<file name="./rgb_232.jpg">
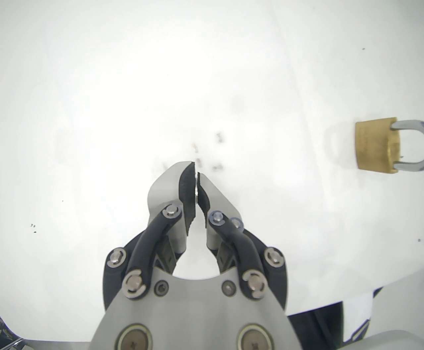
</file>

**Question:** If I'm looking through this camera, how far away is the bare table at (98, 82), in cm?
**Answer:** 14.2cm

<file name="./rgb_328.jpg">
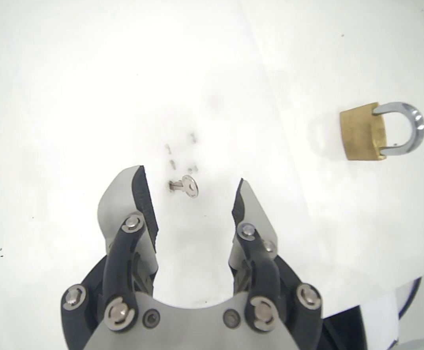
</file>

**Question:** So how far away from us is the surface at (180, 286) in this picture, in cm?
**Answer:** 17.9cm

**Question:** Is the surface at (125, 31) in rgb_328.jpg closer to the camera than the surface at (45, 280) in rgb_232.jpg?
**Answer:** Yes

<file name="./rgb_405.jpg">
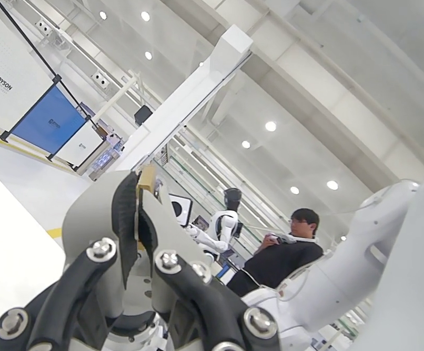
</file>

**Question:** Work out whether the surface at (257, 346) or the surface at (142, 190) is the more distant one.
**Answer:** The surface at (142, 190)

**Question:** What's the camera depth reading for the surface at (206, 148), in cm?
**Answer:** 677.7cm

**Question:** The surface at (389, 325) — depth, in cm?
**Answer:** 24.7cm

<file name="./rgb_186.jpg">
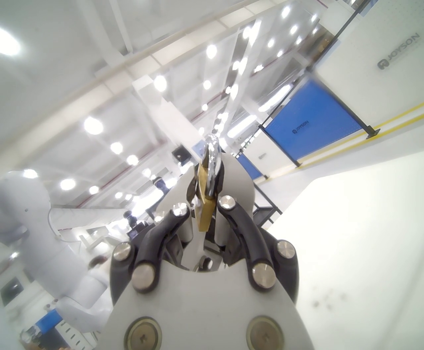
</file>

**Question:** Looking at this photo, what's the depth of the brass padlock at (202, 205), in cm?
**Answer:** 10.6cm

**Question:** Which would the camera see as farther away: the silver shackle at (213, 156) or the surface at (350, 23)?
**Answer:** The surface at (350, 23)

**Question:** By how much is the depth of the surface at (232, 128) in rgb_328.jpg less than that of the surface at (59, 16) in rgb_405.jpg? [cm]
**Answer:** 544.1cm

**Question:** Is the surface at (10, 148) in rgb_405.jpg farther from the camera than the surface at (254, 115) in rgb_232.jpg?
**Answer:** Yes

